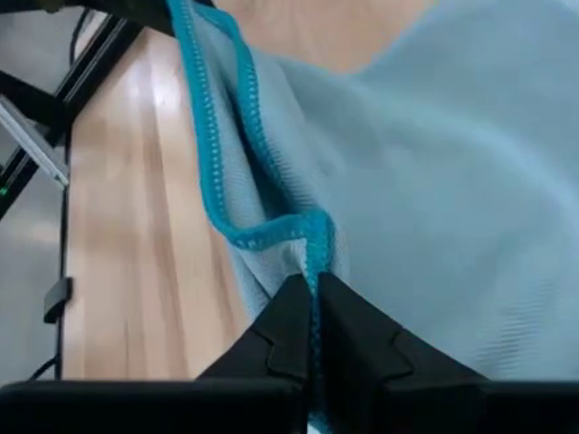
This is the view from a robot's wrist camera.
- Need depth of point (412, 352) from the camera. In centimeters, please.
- The camera is 6.6 centimeters from point (412, 352).
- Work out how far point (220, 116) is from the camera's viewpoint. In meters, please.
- Looks like 0.132 meters.
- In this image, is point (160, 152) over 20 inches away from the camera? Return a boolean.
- false
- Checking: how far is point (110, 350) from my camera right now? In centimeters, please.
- Somewhere near 34.8 centimeters.
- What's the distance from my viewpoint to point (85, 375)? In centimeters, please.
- About 36.5 centimeters from the camera.
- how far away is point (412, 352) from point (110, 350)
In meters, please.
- My estimate is 0.342 meters.
